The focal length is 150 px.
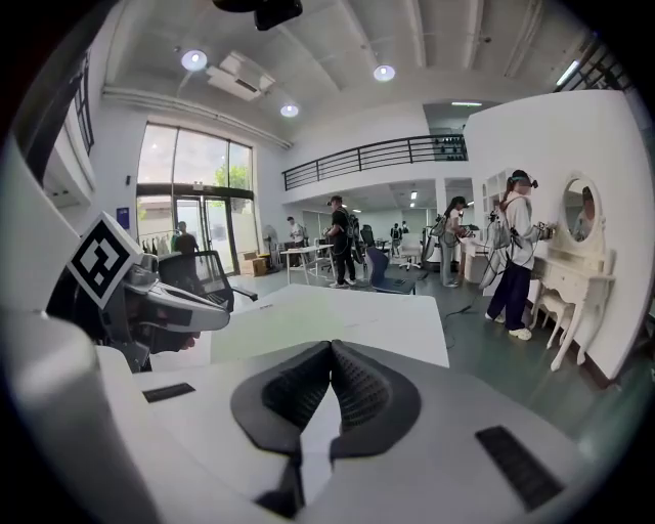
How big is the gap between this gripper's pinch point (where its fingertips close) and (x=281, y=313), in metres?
0.432

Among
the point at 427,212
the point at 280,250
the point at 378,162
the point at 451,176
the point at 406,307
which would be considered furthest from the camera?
the point at 427,212

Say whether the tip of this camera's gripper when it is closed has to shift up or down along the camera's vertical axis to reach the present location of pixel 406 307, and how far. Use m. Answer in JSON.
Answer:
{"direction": "down", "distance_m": 0.100}

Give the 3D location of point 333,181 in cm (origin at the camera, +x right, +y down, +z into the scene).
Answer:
(3.3, -266.7, 471.9)

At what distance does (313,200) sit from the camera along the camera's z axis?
5769mm

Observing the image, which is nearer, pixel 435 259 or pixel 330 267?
pixel 435 259

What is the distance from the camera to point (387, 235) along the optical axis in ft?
23.682

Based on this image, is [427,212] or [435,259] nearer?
[435,259]

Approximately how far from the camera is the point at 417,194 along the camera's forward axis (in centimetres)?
506.2

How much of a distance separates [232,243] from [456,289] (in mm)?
5852

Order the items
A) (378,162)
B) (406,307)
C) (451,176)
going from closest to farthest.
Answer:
(406,307)
(451,176)
(378,162)

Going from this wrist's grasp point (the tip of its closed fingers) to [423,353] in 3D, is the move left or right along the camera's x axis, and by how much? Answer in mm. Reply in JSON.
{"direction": "right", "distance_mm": 212}

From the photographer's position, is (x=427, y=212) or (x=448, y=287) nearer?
(x=448, y=287)

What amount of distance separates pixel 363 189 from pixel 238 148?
4.578 meters

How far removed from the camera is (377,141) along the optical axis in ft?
12.889

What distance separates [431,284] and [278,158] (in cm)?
665.9

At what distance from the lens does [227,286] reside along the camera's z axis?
1.156m

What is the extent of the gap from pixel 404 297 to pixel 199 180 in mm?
5467

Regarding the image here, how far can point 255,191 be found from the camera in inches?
190.82

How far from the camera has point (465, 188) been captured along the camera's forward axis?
12.581 ft

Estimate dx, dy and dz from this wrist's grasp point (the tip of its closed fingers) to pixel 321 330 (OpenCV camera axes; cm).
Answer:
(-2.2, 13.3, 30.8)

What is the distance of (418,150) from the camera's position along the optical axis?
3.555 m

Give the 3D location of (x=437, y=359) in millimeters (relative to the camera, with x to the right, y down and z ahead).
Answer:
(229, 209, 267)

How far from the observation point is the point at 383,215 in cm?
705.9

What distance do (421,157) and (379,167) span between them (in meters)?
1.272

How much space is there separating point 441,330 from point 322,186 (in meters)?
5.359

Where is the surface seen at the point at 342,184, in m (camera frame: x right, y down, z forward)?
(0.324, -2.494, 4.605)
